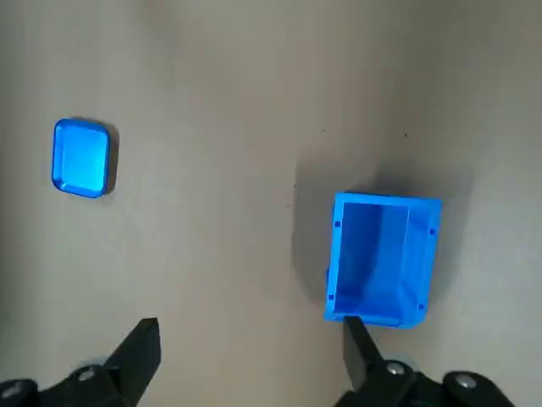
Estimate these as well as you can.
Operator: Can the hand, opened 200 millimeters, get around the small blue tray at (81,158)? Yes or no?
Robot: Yes.
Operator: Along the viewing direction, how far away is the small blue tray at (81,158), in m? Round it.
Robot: Estimated at 0.48 meters.
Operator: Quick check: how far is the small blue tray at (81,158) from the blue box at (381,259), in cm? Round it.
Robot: 45 centimeters or so.
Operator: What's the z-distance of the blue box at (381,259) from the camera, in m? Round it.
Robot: I'd estimate 0.44 meters.
